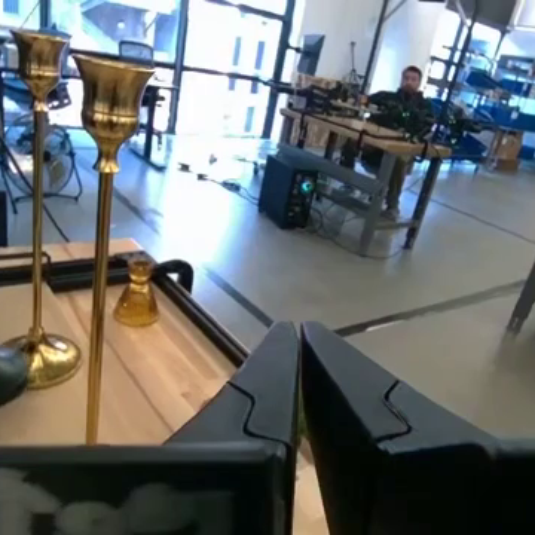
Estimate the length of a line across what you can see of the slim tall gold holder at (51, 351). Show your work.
Real size ~ 24.3 cm
Opposite edges: (30, 31), (43, 387)
Apparent size = sqrt((43 - 30)**2 + (387 - 31)**2) = 356 px
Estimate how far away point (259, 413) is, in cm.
6.5
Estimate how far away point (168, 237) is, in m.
3.278
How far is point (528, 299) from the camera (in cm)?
280.8
